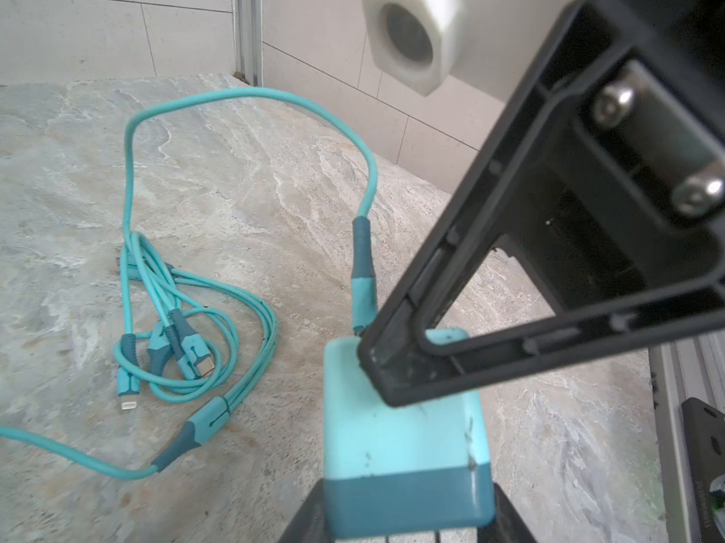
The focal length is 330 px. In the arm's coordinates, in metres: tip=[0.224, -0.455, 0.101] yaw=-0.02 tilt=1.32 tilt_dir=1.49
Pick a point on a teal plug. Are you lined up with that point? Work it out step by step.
Teal plug: pixel (400, 442)
Going straight down, the gripper lands at: (398, 497)
Error right in the picture ≈ -0.006 m
Error up in the picture ≈ 0.002 m
Picture right, in the arm's axes = (cos(yaw), sin(yaw)) = (cos(-0.02), sin(-0.02)) = (1.000, -0.020)
Picture up, in the arm's axes = (-sin(yaw), cos(yaw)) = (0.020, 1.000)
Move = error right * picture right + error up * picture up = -0.006 * (1.000, -0.020) + 0.002 * (0.020, 1.000) = (-0.006, 0.002) m
Goal = tip + move = (0.224, -0.455) + (-0.006, 0.002) = (0.218, -0.453) m
Length of the move = sqrt((-0.006)^2 + 0.002^2) = 0.006 m
Lined up (within 0.02 m)? 0.006 < 0.02, so yes
